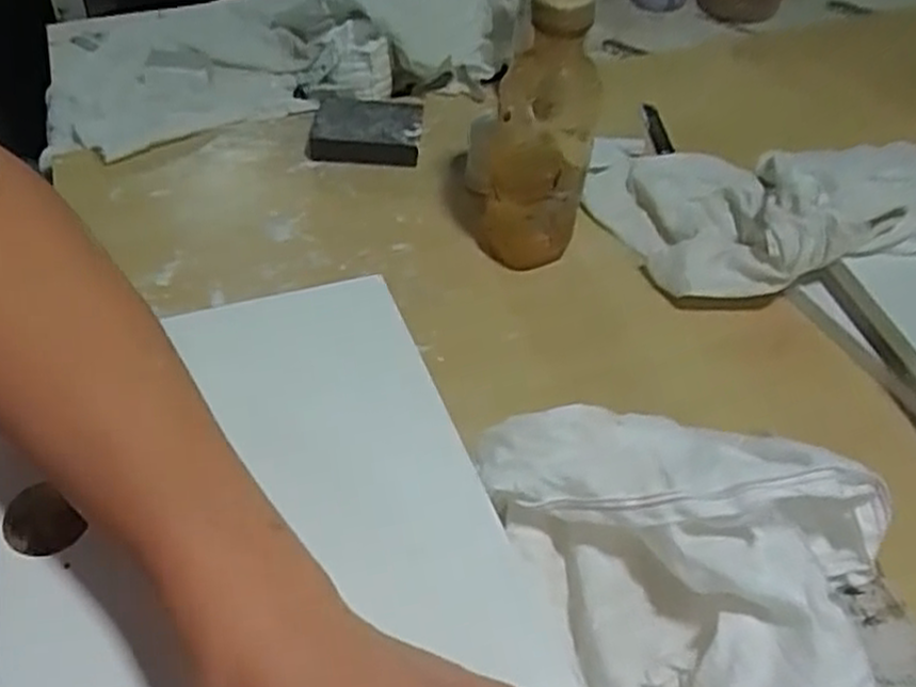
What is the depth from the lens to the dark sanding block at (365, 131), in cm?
74.3
